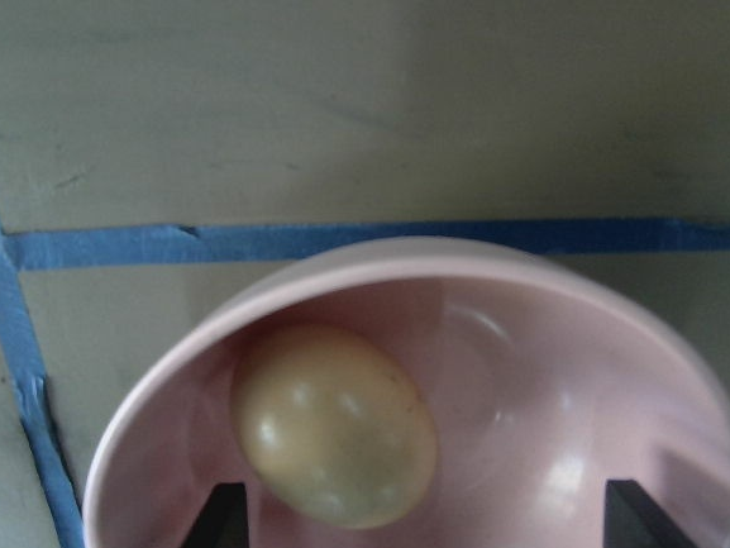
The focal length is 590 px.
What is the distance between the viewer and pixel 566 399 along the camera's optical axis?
15.8 cm

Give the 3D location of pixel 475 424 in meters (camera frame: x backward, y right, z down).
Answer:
(-0.166, 0.031, 0.043)

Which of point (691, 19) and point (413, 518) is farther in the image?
point (413, 518)

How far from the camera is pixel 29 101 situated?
13.5 cm

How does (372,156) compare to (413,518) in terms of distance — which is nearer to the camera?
(372,156)

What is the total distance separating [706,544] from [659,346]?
46 millimetres

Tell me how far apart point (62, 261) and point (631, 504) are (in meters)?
0.15

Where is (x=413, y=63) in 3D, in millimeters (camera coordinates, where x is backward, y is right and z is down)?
(-132, 11, -47)

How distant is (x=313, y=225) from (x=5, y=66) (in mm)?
77

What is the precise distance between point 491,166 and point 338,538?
10.9cm

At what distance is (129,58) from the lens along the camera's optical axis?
0.13 metres

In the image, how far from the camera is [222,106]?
13.5cm

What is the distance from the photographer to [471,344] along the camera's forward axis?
0.15 m

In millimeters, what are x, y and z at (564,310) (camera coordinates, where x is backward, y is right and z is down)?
(-141, 48, 9)

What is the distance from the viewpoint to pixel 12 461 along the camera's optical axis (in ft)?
0.58

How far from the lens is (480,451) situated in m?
0.17

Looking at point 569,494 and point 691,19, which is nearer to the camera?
point 691,19

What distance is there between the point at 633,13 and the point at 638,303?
7.4 cm

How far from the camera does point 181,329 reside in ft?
0.51

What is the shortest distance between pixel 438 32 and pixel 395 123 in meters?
0.02

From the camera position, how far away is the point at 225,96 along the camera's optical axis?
0.13m
